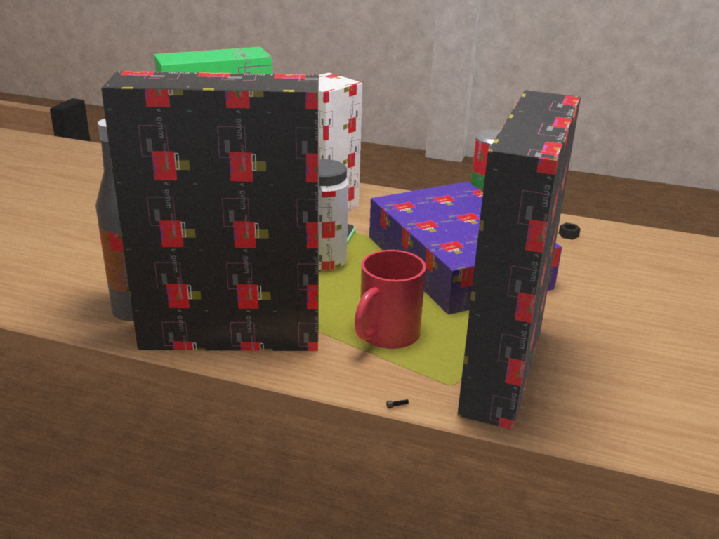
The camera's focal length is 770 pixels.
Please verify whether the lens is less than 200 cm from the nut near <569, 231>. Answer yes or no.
Yes.

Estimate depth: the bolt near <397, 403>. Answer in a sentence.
From the lens, the bolt near <397, 403> is about 77.5 cm away.

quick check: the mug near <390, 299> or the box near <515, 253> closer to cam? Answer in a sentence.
Of the mug near <390, 299> and the box near <515, 253>, the one in front from the camera's view is the box.

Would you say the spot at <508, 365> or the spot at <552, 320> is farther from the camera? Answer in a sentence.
Comparing the spot at <508, 365> with the spot at <552, 320>, the object at greater depth is the spot at <552, 320>.

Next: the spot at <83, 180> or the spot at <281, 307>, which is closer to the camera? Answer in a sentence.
Weighing the spot at <83, 180> against the spot at <281, 307> for camera distance, the nearer is the spot at <281, 307>.

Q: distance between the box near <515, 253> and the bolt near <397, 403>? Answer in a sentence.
Going straight from the box near <515, 253> to the bolt near <397, 403> covers 20.9 cm.

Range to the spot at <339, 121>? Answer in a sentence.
The range from the camera to the spot at <339, 121> is 109.0 cm.

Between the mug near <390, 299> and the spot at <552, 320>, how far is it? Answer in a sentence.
Going straight from the spot at <552, 320> to the mug near <390, 299> covers 22.1 cm.

